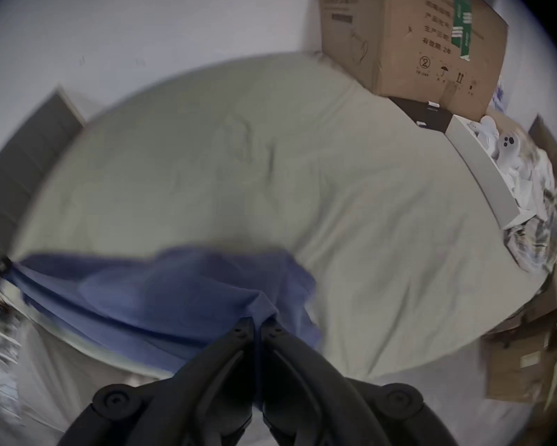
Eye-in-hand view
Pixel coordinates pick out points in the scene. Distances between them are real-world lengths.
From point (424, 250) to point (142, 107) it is 36 inches.
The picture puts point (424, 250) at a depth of 9 inches.
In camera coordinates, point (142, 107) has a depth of 22 inches.
